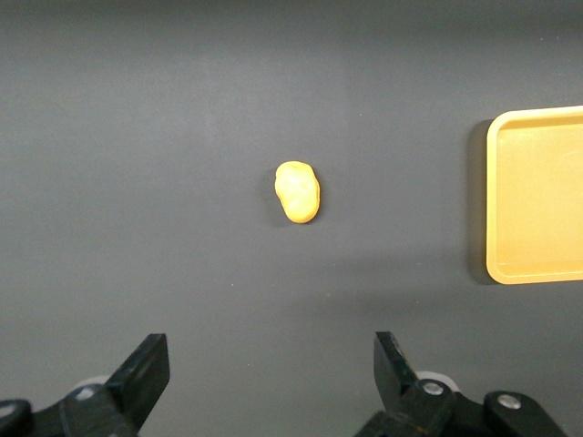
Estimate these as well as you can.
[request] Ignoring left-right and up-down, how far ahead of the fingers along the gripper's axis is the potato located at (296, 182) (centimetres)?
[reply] Around 35.8cm forward.
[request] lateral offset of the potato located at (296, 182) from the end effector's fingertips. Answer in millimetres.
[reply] Should be 13mm to the right.
